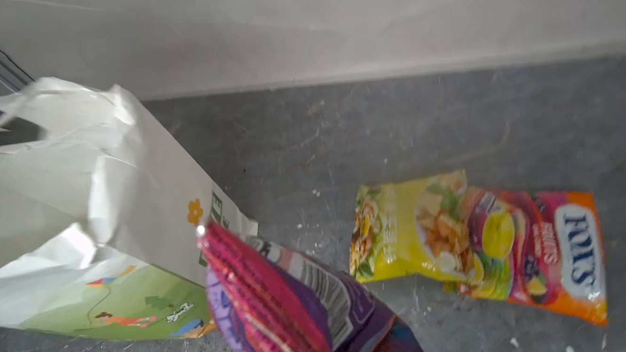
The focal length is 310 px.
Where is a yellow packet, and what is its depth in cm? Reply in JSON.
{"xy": [403, 225], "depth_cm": 35.3}
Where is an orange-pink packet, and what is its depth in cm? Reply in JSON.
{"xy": [544, 255], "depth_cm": 31.4}
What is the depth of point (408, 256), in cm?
33.8
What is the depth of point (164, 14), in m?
0.527
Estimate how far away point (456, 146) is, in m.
0.437
